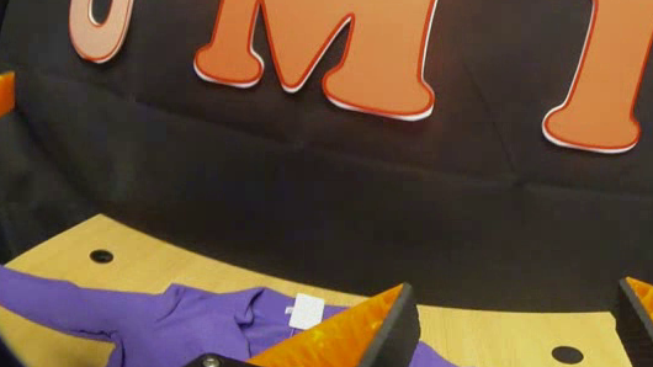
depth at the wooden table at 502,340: 22.6 inches
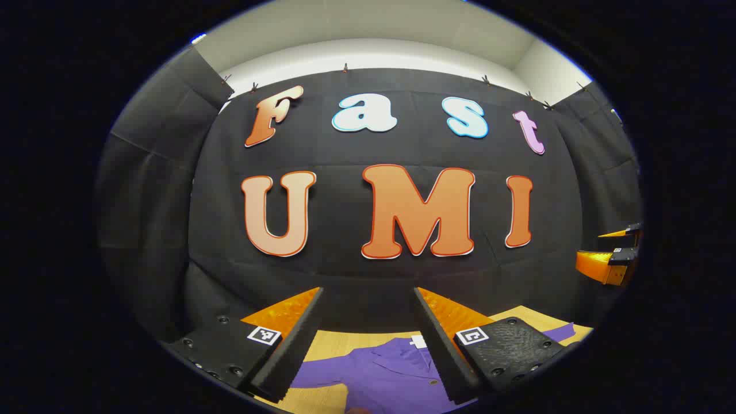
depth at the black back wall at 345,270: 22.7 inches
